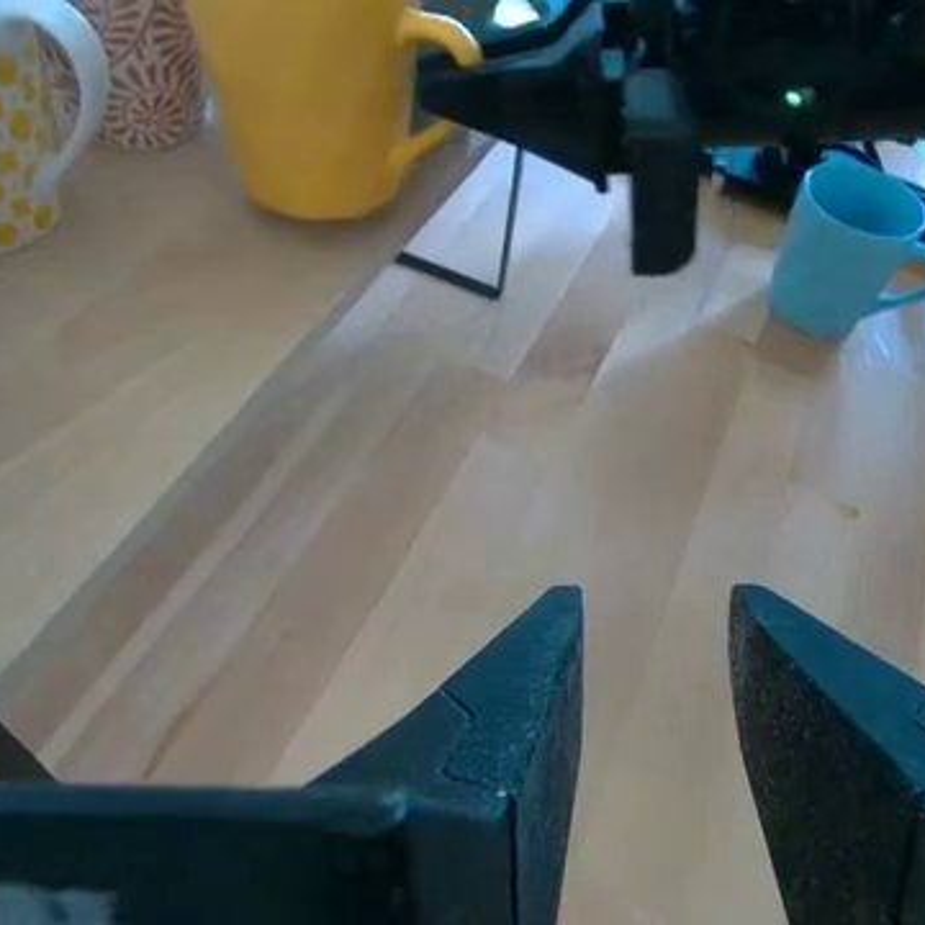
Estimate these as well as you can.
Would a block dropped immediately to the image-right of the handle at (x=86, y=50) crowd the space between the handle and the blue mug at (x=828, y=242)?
yes
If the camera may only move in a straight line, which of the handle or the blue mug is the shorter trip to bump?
the handle
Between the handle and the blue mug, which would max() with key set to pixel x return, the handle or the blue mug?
the blue mug
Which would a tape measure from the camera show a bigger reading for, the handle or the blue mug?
the blue mug
